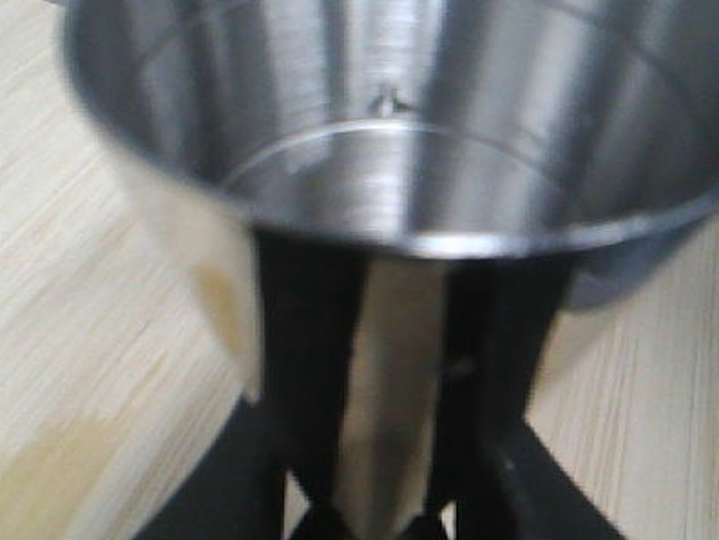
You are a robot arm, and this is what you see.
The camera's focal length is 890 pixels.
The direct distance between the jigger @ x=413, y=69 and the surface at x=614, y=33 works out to 0.027 meters.
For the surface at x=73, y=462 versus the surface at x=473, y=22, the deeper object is the surface at x=73, y=462.
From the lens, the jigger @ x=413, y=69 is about 0.116 meters away.
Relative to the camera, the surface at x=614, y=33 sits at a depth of 0.102 meters.
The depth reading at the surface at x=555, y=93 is 0.111 meters.
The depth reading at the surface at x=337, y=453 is 0.089 meters.
